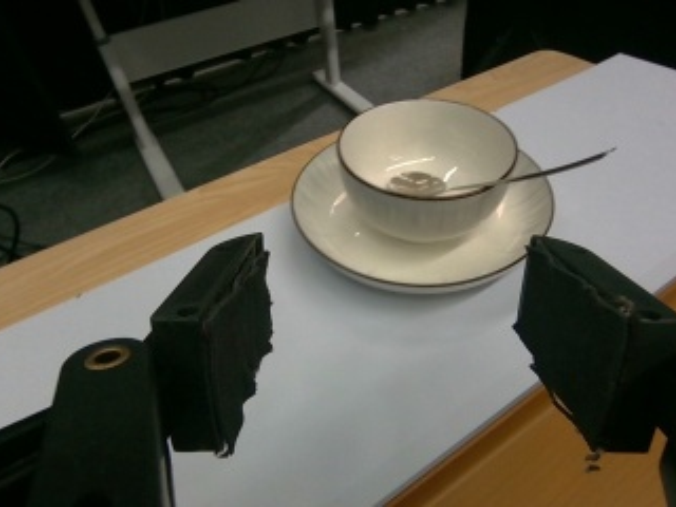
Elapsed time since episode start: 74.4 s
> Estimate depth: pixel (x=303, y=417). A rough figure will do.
25 cm
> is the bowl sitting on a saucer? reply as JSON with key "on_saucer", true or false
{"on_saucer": true}
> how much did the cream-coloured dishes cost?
Can't tell the price of the dishes from a photo.
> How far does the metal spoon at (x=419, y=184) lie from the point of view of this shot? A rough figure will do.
33 cm
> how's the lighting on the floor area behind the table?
It's dim back there, much darker than the tabletop.
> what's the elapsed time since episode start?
74.4 s
